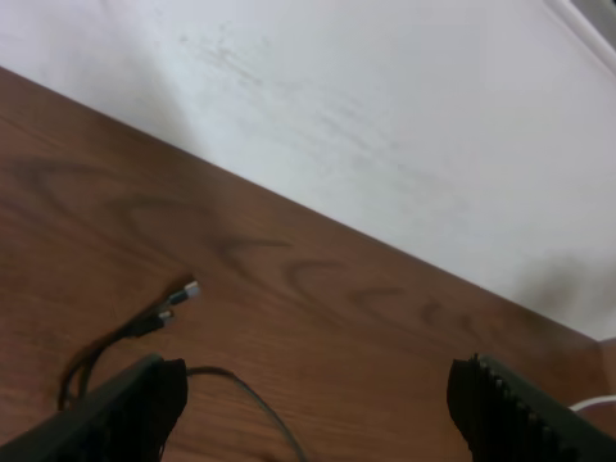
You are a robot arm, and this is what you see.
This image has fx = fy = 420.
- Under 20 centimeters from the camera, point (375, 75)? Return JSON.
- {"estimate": false}
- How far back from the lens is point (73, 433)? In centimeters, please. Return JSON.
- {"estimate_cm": 6.3}
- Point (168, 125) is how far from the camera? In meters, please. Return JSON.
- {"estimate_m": 0.469}
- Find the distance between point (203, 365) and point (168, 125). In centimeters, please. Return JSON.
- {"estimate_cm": 26.2}
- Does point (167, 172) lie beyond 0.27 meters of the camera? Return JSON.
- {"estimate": true}
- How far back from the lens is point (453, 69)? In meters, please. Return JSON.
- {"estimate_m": 0.376}
